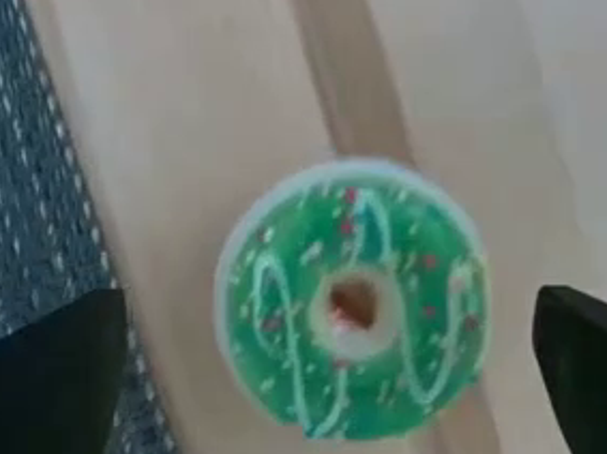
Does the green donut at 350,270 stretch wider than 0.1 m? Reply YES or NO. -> NO.
